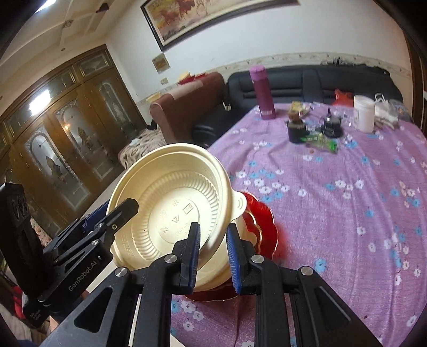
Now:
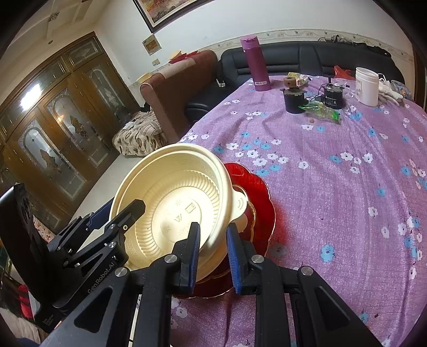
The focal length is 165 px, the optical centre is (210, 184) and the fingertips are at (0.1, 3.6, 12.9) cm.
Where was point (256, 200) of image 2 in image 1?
[262, 223]
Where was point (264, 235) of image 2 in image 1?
[268, 251]
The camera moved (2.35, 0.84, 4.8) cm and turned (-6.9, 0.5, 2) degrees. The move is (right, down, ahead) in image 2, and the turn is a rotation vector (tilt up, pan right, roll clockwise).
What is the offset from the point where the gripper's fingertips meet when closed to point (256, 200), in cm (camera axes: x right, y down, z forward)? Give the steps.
Match in image 1: (262, 223)
Lens distortion: small
With the camera's turn undone = (262, 223) rotated by (6.9, -0.5, -2) degrees = (260, 201)
Parallax in x = 260 − 256 = 4 px, too small to triangulate
Estimated depth ≈ 20.6 cm
Right of the camera ≈ 5.9 cm
Down from the camera ≈ 2.1 cm
From the fingertips = (right, down, depth) − fingertips = (5.9, 2.1, 20.6) − (0.1, 3.6, 12.9) = (5.8, -1.5, 7.7) cm
Between the fingers? no
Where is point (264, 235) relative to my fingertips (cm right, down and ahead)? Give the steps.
Match in image 1: (268, 251)
Lens distortion: too large to triangulate
Estimated depth ≈ 16.9 cm
Right of the camera ≈ 5.9 cm
Down from the camera ≈ 5.6 cm
From the fingertips = (right, down, depth) − fingertips = (5.9, 5.6, 16.9) − (0.1, 3.6, 12.9) = (5.8, 2.0, 4.0) cm
Between the fingers? no
